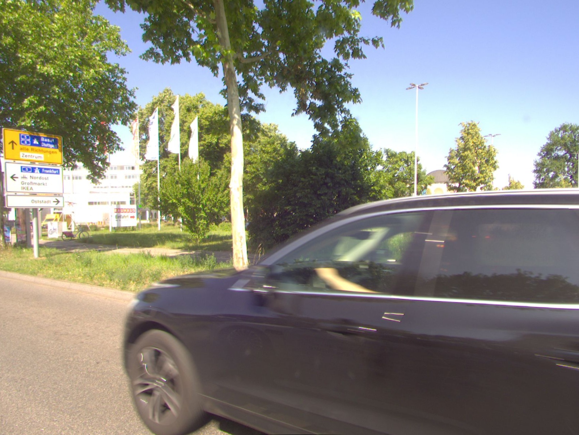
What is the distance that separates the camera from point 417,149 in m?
31.8

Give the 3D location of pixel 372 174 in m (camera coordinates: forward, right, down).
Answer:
(15.78, 3.75, -1.84)

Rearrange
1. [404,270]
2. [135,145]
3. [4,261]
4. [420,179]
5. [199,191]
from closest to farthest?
[404,270] → [4,261] → [199,191] → [420,179] → [135,145]

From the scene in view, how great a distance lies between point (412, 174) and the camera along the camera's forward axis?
33.8 m

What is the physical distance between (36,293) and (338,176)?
10.0 m

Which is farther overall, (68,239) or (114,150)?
(68,239)

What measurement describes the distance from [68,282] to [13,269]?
396cm

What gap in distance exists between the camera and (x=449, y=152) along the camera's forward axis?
1962 centimetres

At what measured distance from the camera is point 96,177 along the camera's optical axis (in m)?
18.5

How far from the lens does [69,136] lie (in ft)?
58.3

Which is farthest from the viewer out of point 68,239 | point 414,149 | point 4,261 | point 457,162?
point 414,149

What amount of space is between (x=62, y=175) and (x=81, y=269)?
7.68 m

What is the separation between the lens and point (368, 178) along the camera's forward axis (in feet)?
49.5

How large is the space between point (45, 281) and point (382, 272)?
32.0 ft

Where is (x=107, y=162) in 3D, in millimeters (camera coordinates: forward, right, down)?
(19341, -9662, -2832)

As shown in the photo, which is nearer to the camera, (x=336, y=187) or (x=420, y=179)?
(x=336, y=187)

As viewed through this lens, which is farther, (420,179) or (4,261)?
(420,179)

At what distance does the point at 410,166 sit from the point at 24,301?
112ft

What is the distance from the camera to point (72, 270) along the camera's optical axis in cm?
1003

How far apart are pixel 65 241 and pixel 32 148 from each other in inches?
465

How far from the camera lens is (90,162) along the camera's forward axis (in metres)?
18.4

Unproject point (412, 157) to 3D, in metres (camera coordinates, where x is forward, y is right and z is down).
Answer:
(35.49, 12.45, -5.78)

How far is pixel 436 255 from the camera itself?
1917mm
